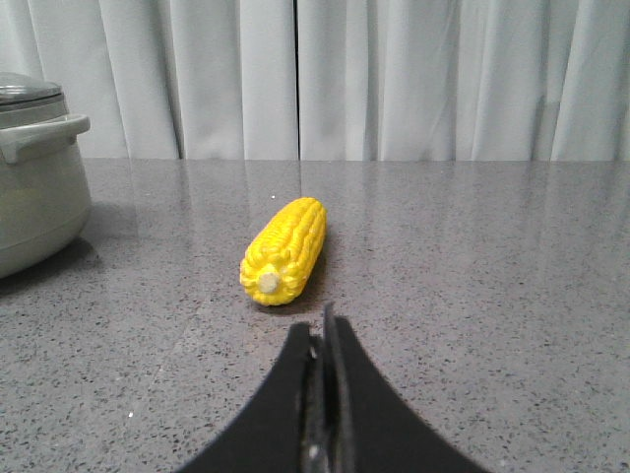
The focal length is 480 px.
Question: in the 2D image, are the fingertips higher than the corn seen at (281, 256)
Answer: no

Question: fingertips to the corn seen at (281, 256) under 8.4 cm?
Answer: no

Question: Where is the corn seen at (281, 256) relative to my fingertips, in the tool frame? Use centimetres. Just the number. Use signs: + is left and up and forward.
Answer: (+2.5, -6.2, +19.6)

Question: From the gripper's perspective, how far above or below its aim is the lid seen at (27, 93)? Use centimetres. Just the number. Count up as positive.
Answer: +3.4

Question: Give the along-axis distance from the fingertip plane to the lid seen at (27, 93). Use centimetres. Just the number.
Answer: 28.3

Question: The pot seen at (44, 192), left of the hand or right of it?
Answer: left

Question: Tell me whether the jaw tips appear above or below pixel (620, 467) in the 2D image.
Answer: above

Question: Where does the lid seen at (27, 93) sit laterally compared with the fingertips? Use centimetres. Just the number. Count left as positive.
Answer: +22.1

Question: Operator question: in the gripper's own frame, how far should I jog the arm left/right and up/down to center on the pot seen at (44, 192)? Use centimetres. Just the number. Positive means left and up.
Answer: (+21.5, -4.0)

